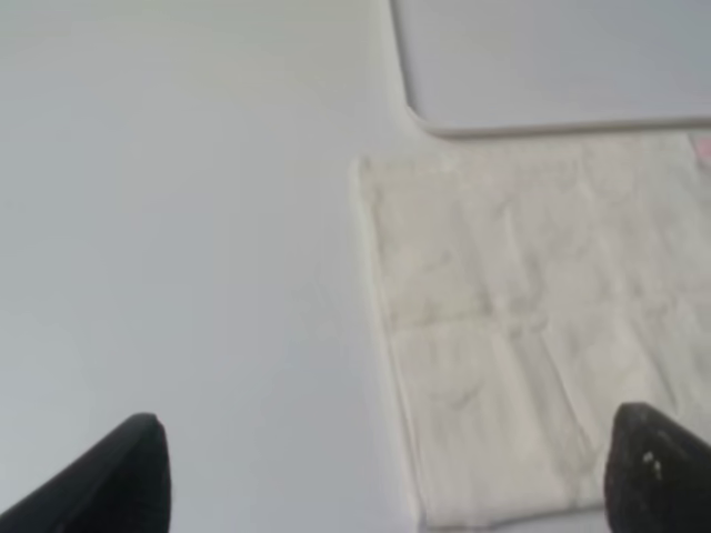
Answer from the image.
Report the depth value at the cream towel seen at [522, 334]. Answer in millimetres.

409 millimetres from the camera.

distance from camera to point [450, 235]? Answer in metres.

The camera is 0.448 metres from point [450, 235].

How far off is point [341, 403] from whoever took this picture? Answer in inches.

15.3 inches.

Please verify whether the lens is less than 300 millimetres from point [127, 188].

No.

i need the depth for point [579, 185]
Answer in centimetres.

The camera is 47.8 centimetres from point [579, 185].

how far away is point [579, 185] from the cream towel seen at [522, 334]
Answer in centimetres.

13.3 centimetres or so.

